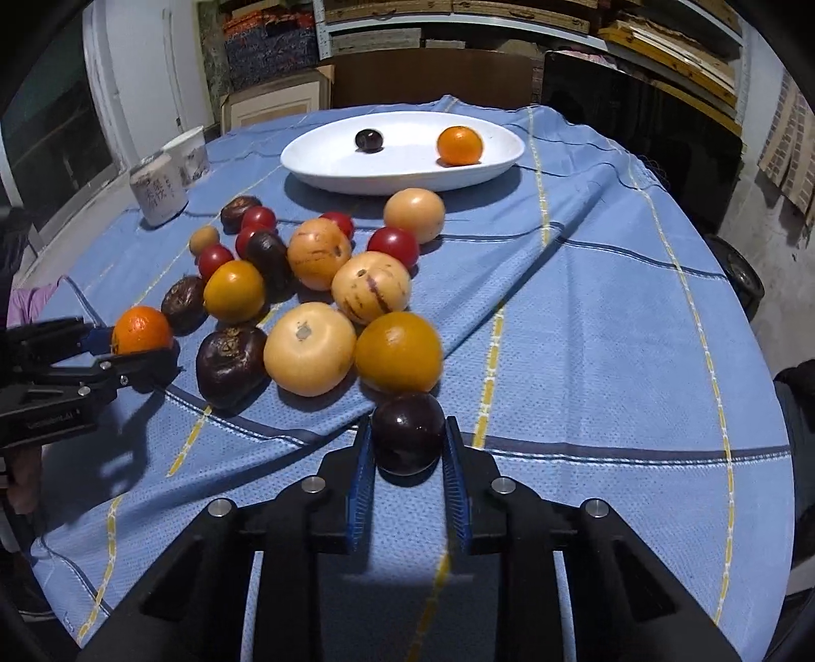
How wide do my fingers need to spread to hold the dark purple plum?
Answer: 0.027m.
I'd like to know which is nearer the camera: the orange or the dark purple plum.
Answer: The dark purple plum.
